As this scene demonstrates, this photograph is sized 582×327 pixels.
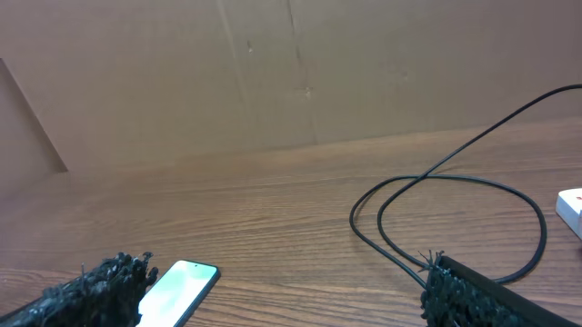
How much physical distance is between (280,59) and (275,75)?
0.113 ft

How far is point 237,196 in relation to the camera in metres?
0.529

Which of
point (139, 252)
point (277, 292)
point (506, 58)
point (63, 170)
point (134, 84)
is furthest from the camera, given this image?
point (63, 170)

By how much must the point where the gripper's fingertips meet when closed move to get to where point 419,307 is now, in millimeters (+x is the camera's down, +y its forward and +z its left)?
(97, 171, -119)

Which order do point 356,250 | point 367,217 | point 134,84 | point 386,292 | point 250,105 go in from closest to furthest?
1. point 386,292
2. point 356,250
3. point 367,217
4. point 250,105
5. point 134,84

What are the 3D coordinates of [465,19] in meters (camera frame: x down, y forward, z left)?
(-0.234, 0.477, -0.289)

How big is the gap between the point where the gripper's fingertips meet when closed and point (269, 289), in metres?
0.255

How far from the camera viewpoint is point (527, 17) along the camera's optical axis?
453 millimetres

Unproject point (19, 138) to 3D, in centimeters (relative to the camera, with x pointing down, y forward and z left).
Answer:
(-7.2, 88.1, 81.1)

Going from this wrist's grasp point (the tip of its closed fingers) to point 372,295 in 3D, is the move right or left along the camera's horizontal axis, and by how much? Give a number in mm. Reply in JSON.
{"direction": "right", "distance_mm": 82}

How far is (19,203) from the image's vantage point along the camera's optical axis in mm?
789

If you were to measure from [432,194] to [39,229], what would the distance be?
0.748 metres

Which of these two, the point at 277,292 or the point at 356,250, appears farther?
the point at 356,250

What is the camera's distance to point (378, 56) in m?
0.541

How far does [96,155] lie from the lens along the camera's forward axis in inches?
34.06

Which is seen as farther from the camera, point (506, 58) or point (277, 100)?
point (277, 100)

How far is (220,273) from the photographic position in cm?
36.2

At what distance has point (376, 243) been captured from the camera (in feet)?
1.139

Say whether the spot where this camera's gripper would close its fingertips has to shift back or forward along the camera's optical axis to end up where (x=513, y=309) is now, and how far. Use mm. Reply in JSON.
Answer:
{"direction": "back", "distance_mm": 33}

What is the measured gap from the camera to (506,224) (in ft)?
1.066

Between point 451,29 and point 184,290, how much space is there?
562 mm

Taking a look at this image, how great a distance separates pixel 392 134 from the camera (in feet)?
1.964

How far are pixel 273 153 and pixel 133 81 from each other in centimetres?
39.0

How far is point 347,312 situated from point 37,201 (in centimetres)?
86.0

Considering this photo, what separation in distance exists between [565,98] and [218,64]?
637 millimetres

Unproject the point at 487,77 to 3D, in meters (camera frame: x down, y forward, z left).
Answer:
(-0.147, 0.505, -0.345)

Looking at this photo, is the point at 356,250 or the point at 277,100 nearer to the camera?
the point at 356,250
